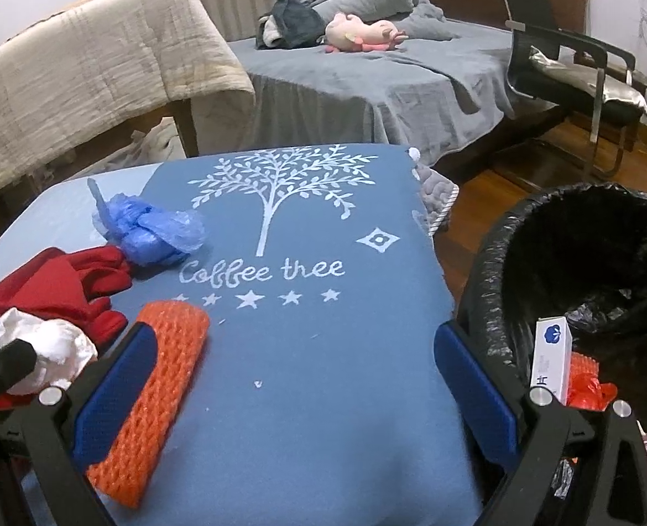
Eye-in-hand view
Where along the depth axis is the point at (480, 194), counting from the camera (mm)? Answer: Estimated at 1146 millimeters.
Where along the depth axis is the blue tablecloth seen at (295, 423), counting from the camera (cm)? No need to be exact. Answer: 17 centimeters or so.
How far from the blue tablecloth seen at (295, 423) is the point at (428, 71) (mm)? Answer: Looks like 994 millimeters.
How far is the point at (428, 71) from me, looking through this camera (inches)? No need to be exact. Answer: Its depth is about 33 inches.
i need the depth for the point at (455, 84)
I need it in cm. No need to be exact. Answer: 88 centimeters or so.
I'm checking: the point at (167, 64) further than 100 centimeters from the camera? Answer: nope
